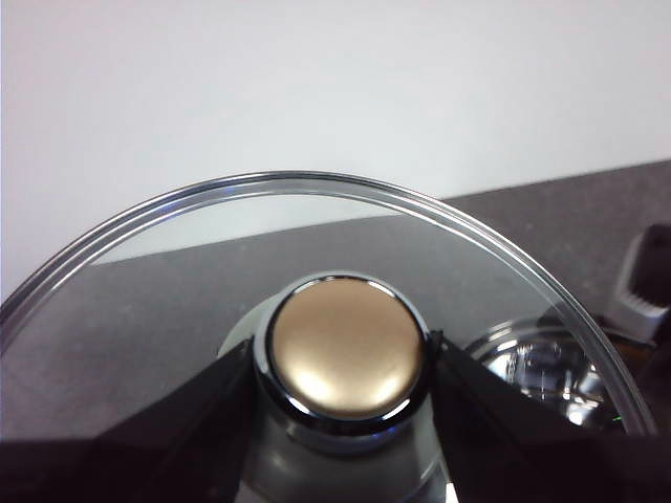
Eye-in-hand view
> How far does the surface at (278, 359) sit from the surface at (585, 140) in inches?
33 inches
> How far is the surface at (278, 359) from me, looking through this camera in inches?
4 inches
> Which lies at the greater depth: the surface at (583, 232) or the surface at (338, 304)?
the surface at (583, 232)
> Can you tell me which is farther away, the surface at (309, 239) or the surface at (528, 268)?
the surface at (309, 239)
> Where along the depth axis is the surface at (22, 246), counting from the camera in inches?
30 inches
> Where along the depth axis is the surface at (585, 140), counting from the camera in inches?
32 inches
